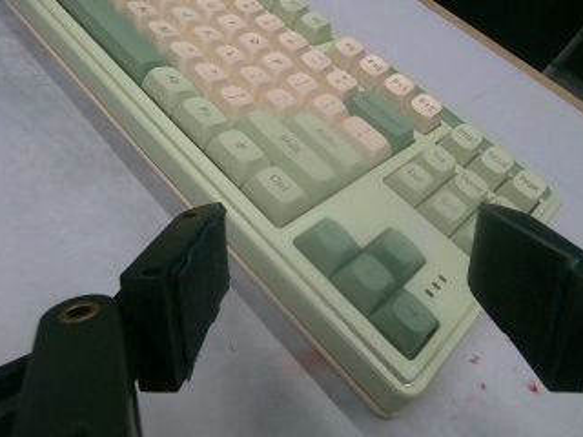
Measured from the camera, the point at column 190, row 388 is 128 mm away.
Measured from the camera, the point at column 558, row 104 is 357 mm away.
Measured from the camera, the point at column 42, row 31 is 204 mm away.
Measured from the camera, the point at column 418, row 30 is 374 mm away.
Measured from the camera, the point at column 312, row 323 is 138 mm away.
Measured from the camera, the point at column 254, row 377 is 135 mm away.
